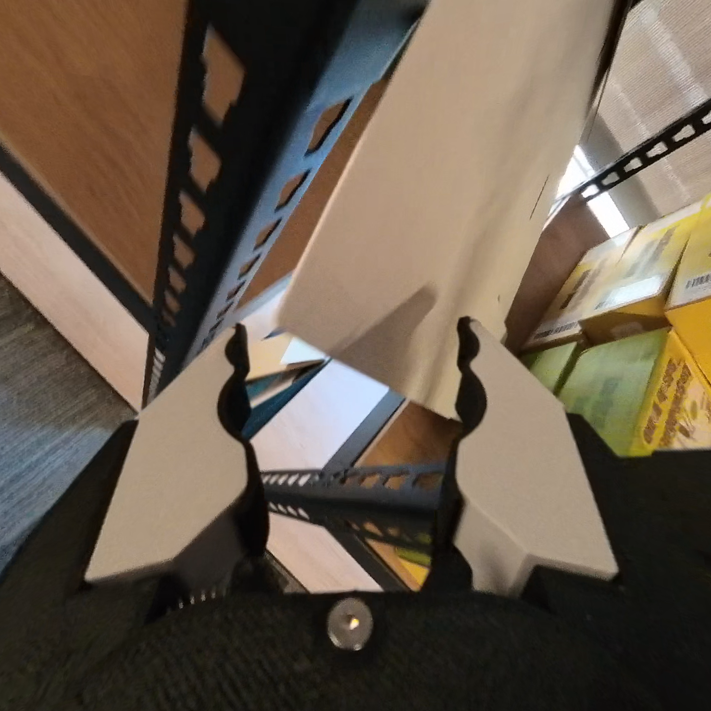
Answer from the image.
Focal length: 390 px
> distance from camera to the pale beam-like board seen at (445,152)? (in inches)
around 4.8 in
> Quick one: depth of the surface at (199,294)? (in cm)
around 18.7 cm
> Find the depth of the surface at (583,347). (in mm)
around 369 mm
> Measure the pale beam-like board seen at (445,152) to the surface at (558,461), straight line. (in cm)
around 9.8 cm
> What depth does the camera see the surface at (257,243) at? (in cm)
around 16.5 cm
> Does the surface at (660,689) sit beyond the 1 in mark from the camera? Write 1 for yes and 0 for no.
1
